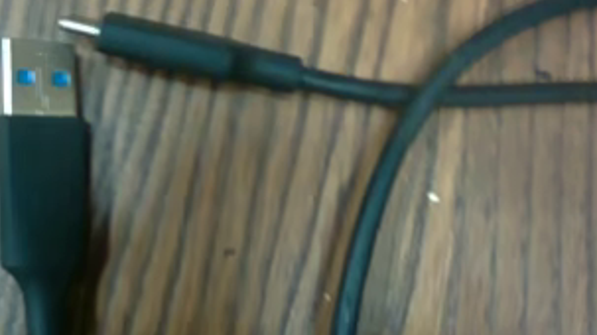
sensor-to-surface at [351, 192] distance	11.8 centimeters
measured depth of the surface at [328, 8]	12.1 centimeters
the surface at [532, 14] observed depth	12.7 centimeters
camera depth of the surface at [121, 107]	11.1 centimeters
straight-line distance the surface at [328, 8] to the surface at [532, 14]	3.8 centimeters
